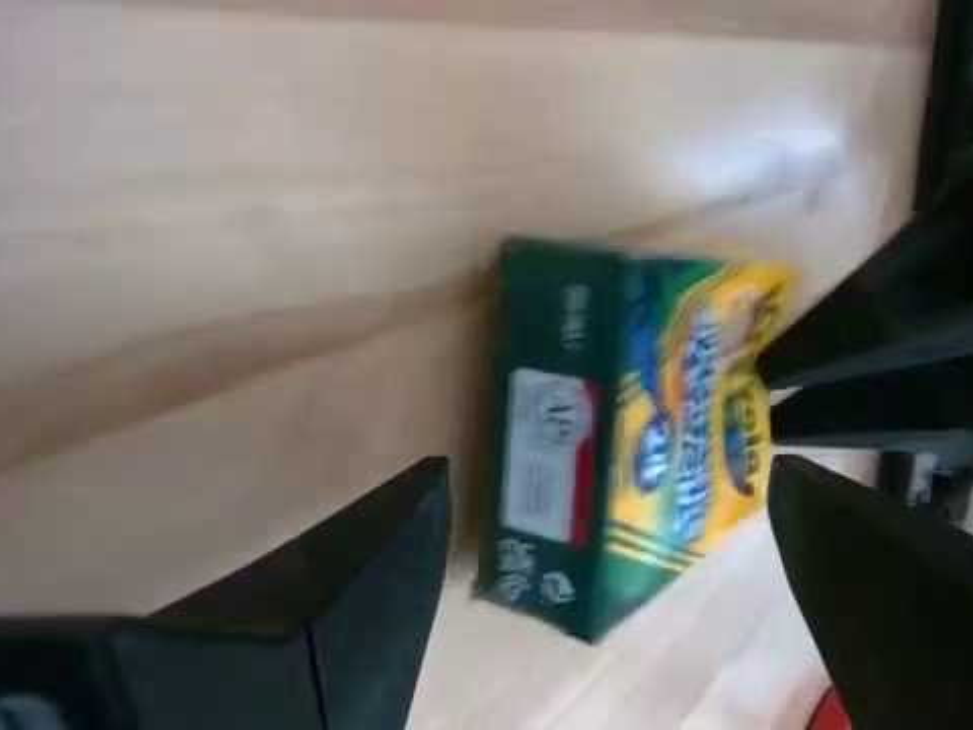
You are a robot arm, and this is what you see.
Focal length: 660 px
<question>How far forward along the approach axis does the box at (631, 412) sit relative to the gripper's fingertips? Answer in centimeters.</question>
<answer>Approximately 1.7 centimeters.</answer>
